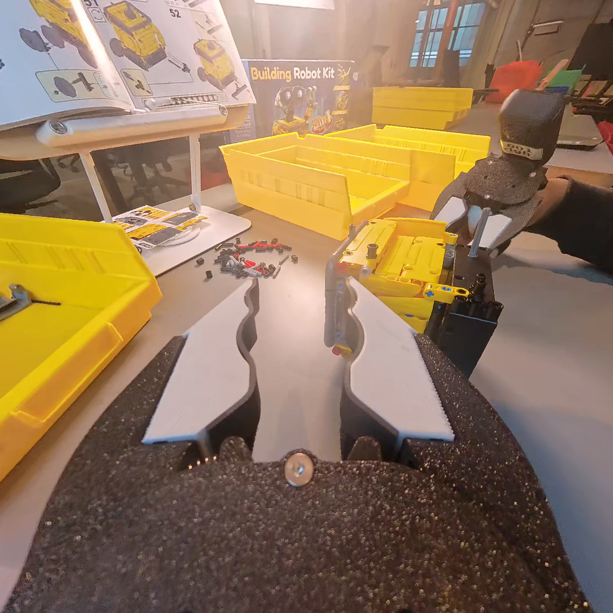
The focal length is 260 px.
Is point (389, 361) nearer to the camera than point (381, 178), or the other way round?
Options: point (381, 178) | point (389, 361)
point (389, 361)
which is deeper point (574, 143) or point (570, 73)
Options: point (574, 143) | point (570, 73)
point (570, 73)
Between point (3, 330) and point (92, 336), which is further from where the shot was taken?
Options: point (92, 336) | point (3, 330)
point (3, 330)
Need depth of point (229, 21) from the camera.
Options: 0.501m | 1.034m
0.501m
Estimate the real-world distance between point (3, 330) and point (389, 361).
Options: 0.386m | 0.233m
0.386m
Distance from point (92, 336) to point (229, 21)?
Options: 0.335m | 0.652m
0.652m
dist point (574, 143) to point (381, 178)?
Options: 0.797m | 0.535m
0.535m
